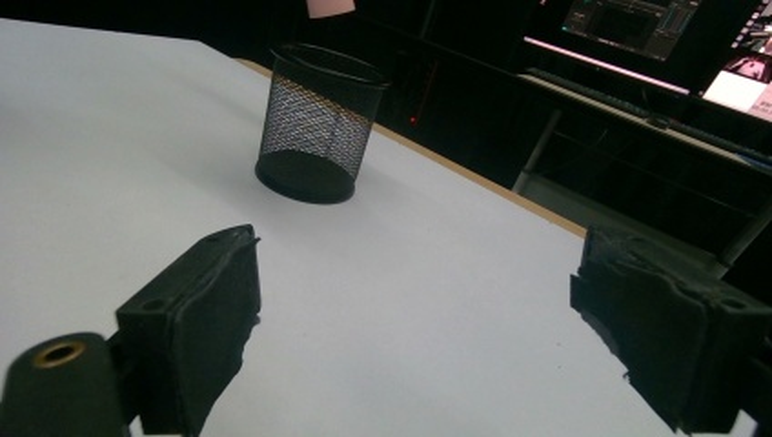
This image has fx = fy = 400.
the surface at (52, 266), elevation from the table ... 0.000 m
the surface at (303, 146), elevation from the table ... 0.042 m
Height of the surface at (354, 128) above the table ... 0.063 m
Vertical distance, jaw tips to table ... 0.090 m
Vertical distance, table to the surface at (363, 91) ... 0.089 m
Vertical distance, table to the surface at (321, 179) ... 0.020 m
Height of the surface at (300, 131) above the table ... 0.052 m
